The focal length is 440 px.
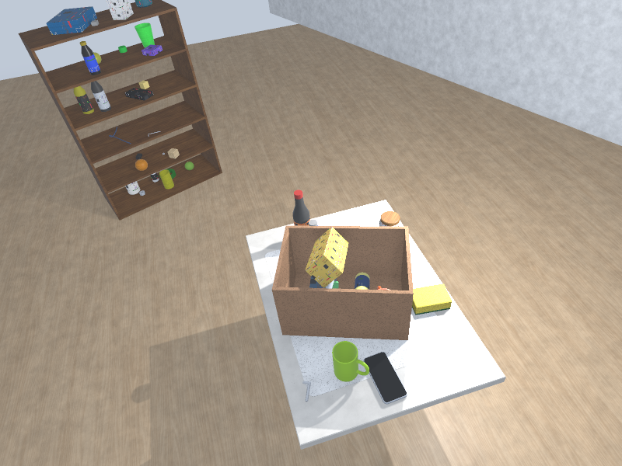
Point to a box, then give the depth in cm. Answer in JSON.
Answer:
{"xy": [327, 257], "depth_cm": 118.5}

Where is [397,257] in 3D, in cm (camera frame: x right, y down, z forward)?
(28.1, 7.9, 141.5)

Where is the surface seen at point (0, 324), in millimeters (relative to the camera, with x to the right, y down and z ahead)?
(-1603, 472, 2254)

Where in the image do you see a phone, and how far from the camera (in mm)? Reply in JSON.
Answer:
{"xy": [385, 378], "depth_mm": 1206}

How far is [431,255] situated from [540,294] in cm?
54.7

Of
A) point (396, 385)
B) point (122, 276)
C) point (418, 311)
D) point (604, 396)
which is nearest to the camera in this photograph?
point (396, 385)

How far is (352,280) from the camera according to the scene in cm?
147.7

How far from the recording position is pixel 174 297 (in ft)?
7.482

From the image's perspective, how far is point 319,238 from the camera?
1.372 meters

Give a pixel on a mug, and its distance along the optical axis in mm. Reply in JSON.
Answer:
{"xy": [346, 356], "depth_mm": 1250}

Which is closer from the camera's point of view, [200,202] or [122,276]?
[122,276]

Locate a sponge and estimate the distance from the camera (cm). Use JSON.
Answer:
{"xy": [431, 299], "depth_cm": 134.8}

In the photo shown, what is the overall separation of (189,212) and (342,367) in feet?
6.223

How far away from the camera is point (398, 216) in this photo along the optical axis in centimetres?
148.5

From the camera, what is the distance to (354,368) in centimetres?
118.4

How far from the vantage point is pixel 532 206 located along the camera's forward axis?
2548 millimetres

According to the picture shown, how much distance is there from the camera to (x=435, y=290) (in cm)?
137.2

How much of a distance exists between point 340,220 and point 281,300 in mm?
574

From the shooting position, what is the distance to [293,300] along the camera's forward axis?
1.220m

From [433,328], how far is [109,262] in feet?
6.384

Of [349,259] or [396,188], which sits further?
[396,188]
